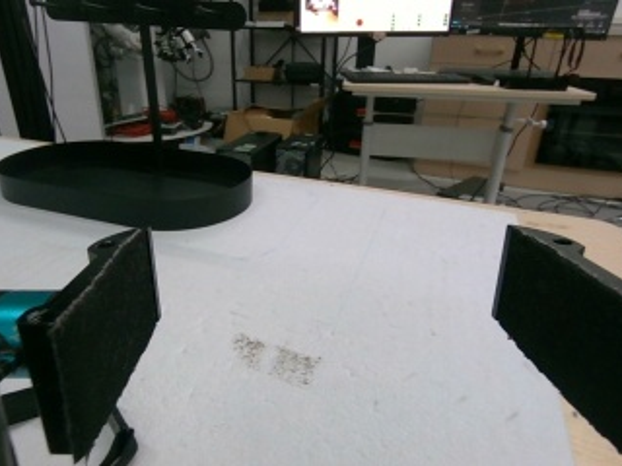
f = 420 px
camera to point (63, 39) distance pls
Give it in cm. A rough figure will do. Around 215 centimeters.
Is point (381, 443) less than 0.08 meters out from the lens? No.
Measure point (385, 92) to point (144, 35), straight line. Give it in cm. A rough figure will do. Around 115 centimeters.
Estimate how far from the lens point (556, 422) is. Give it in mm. Around 209 millimeters.
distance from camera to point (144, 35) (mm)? Around 433 millimeters.
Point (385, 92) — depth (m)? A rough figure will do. Around 1.46 meters.
